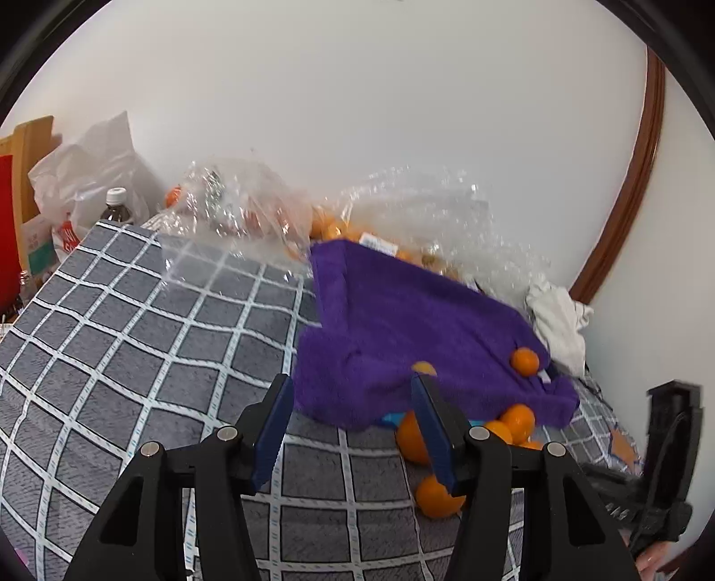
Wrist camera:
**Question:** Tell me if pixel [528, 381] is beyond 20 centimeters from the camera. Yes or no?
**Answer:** Yes

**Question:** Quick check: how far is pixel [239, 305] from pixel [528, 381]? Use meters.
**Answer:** About 0.36 meters

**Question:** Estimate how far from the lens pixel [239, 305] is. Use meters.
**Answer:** About 0.22 meters

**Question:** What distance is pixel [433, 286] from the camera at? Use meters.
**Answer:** About 0.38 meters

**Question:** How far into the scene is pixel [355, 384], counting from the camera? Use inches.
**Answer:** About 7 inches

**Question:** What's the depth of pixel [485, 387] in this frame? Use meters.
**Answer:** About 0.21 meters

